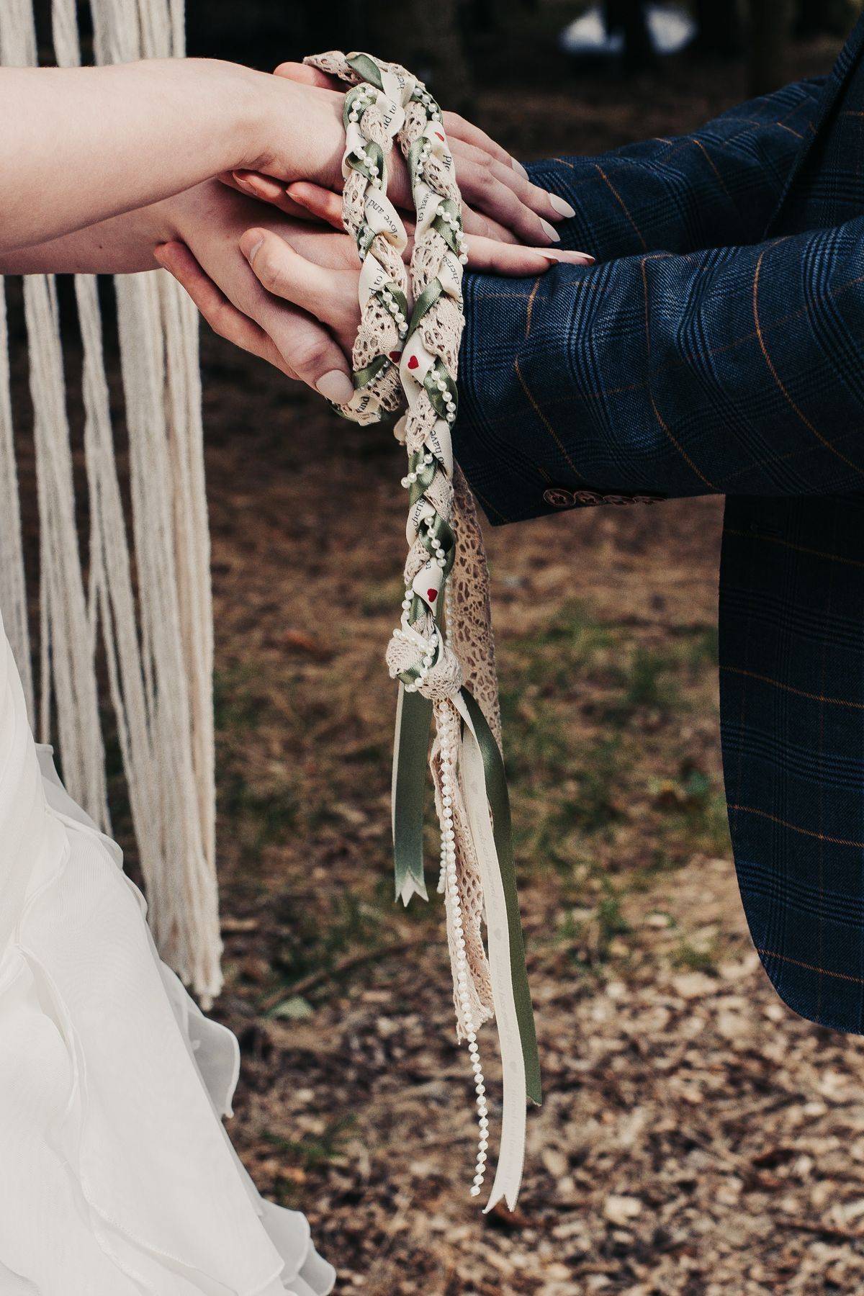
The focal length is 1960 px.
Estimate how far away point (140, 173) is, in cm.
103.6
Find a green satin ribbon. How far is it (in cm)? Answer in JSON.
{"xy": [512, 894], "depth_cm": 113.2}
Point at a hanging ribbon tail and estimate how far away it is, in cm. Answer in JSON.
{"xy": [500, 941], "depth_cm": 111.5}
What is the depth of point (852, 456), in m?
1.015
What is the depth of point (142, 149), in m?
1.030
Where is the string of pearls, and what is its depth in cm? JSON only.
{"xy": [456, 916], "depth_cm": 112.1}
